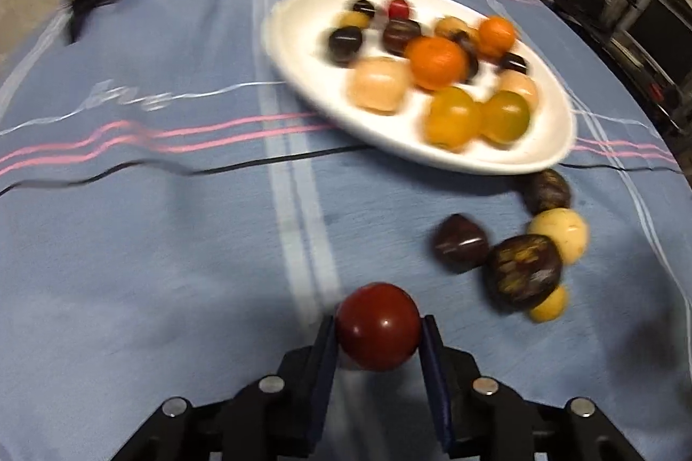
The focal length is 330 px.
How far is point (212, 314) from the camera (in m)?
0.13
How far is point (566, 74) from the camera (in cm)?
31.8
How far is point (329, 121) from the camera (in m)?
0.20
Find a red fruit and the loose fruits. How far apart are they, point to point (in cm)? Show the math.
Red fruit: pixel (378, 325), depth ≈ 10.8 cm
Loose fruits: pixel (524, 269), depth ≈ 15.3 cm
Gap across the image ≈ 7.5 cm
Depth gap = 15.3 − 10.8 = 4.5 cm
Distance = √(gap across the image² + depth gap²) = √(7.5² + 4.5²) = 8.7 cm
